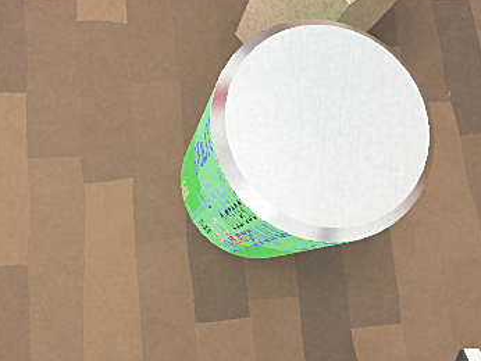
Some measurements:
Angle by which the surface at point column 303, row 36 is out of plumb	90 deg
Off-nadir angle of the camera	15 deg
